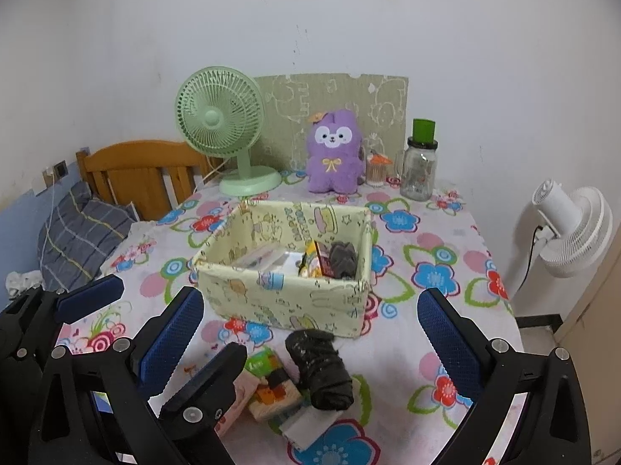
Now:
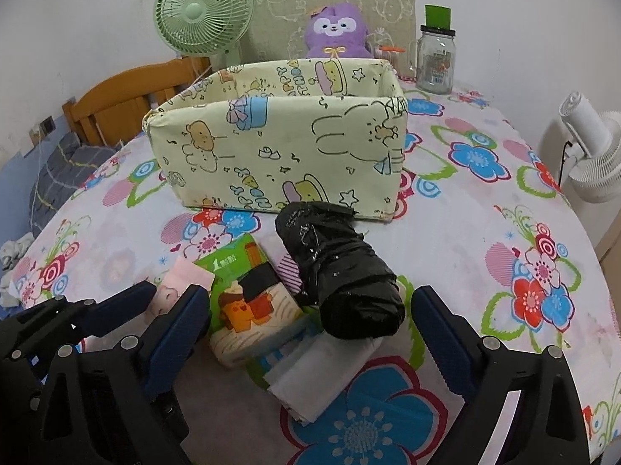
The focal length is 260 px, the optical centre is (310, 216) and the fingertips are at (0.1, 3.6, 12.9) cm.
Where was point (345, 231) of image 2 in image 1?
[327, 350]
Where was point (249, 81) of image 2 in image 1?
[262, 214]
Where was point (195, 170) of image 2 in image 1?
[230, 300]
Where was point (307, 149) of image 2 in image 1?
[306, 303]
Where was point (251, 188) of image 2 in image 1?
[268, 315]
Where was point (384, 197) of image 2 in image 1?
[353, 328]
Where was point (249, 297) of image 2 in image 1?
[272, 386]
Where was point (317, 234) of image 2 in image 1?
[310, 354]
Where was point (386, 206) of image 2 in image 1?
[354, 332]
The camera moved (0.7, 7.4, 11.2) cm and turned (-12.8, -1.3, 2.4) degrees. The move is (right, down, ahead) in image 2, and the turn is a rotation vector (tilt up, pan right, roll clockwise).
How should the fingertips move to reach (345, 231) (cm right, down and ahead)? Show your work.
Same point in image 1: (327, 350)
Lens distortion: too large to triangulate
Estimated depth ≈ 16.0 cm
Right of the camera = (x − centre x) × depth ÷ focal length = (345 − 310) × 16.0 ÷ 260 = 2.2 cm
Down from the camera = (y − centre y) × depth ÷ focal length = (231 − 216) × 16.0 ÷ 260 = 0.9 cm
Offset = (right, down, depth) − fingertips = (2.2, 0.9, 16.0) − (0.1, 3.6, 12.9) = (2.1, -2.7, 3.1) cm
Would closing now pinch that exact spot? no
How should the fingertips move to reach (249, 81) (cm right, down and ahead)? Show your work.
Same point in image 1: (262, 214)
Lens distortion: too large to triangulate
Estimated depth ≈ 27.4 cm
Right of the camera ≈ -7.3 cm
Down from the camera ≈ -16.0 cm
Offset = (right, down, depth) − fingertips = (-7.3, -16.0, 27.4) − (0.1, 3.6, 12.9) = (-7.4, -19.6, 14.5) cm
Would closing now pinch that exact spot? no
